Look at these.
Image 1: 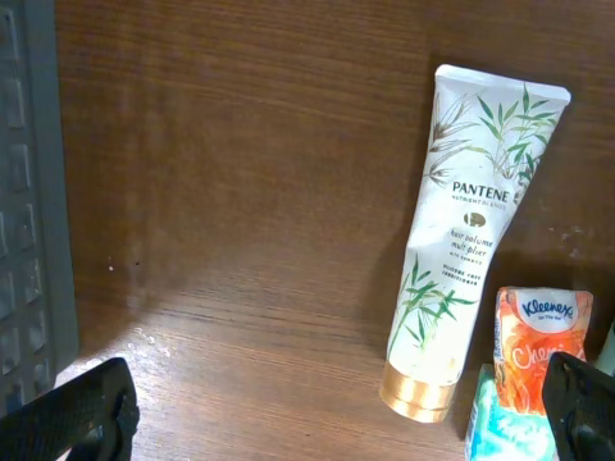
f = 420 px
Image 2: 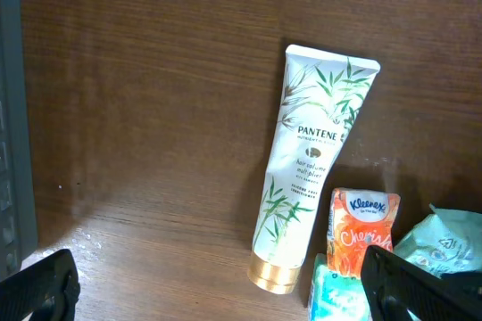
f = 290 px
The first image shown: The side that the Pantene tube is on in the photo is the right.
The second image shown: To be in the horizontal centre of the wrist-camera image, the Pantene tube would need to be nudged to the left.
